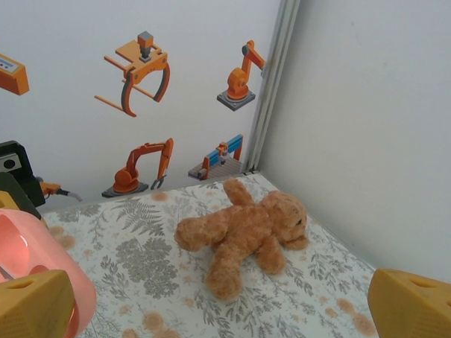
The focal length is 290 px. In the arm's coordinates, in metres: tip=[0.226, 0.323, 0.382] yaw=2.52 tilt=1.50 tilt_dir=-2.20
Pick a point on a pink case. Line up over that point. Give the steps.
Pink case: pixel (20, 245)
Going straight down, the gripper lands: below the picture
Offset right in the picture ≈ -0.077 m
Offset up in the picture ≈ 0.022 m
Picture right, in the arm's axes = (cos(yaw), sin(yaw)) = (cos(2.52), sin(2.52)) = (-0.813, 0.582)
Picture up, in the arm's axes = (-sin(yaw), cos(yaw)) = (-0.582, -0.813)
Move = offset right · picture right + offset up · picture up = -0.077 · (-0.813, 0.582) + 0.022 · (-0.582, -0.813) = (0.050, -0.063) m
New position = tip + move = (0.226, 0.323) + (0.050, -0.063) = (0.276, 0.260) m
Length of the move = √(0.050² + (-0.063)²) = 0.080 m
Lined up before moving (within 0.02 m)? 0.080 ≥ 0.02, so no
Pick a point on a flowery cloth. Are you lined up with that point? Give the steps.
Flowery cloth: pixel (157, 310)
Going straight down, the gripper lands: below the picture
Offset right in the picture ≈ -0.047 m
Offset up in the picture ≈ 0.238 m
Picture right, in the arm's axes = (cos(yaw), sin(yaw)) = (cos(2.52), sin(2.52)) = (-0.813, 0.582)
Picture up, in the arm's axes = (-sin(yaw), cos(yaw)) = (-0.582, -0.813)
Move = offset right · picture right + offset up · picture up = -0.047 · (-0.813, 0.582) + 0.238 · (-0.582, -0.813) = (-0.100, -0.221) m
New position = tip + move = (0.226, 0.323) + (-0.100, -0.221) = (0.126, 0.102) m
Length of the move = √((-0.100)² + (-0.221)²) = 0.243 m
Lined up (within 0.02 m)? 0.243 ≥ 0.02, so no
